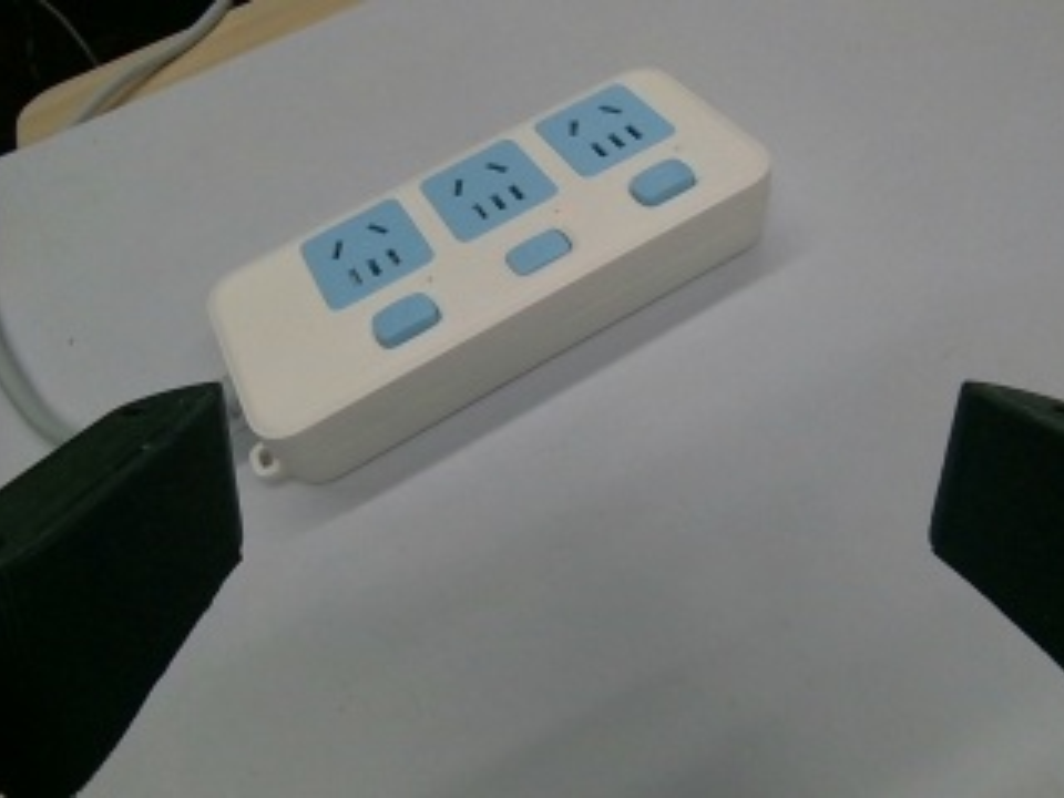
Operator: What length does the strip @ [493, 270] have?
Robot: ~163 mm
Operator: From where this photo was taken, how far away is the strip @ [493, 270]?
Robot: ~202 mm
